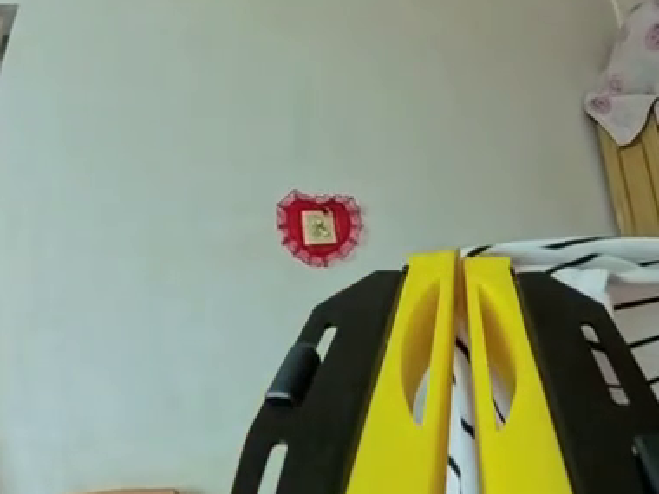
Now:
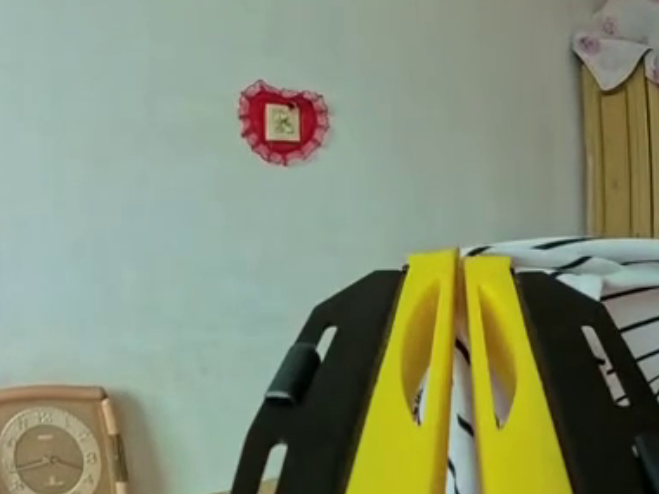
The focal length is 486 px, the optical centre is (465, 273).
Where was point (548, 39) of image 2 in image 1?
[561, 106]
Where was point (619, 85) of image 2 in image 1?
[635, 138]
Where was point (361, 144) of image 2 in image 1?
[395, 237]
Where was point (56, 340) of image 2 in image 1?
[129, 447]
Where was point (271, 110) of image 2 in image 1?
[307, 216]
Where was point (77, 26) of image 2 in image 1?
[118, 161]
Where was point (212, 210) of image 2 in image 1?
[263, 317]
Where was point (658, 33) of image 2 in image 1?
out of view
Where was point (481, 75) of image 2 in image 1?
[500, 154]
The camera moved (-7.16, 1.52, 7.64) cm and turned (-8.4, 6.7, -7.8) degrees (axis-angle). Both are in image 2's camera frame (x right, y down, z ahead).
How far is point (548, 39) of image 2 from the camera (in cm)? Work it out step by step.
Same point in image 1: (561, 106)
Lens distortion: too large to triangulate
Depth by eye: about 260.3 cm
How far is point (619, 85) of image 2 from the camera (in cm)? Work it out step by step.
Same point in image 1: (635, 138)
Lens distortion: too large to triangulate
Depth by eye: about 266.6 cm
